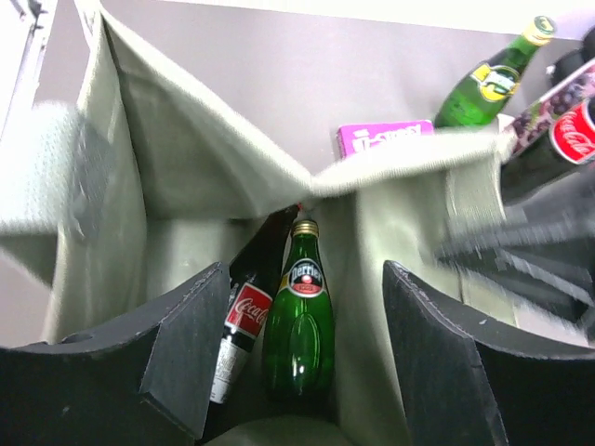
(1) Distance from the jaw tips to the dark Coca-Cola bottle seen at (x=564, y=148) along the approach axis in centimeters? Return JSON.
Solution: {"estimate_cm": 23}
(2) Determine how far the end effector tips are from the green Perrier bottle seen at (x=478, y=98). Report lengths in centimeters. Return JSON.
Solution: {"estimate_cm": 41}
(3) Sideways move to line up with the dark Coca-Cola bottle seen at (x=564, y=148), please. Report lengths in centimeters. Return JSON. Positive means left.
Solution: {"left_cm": -28}
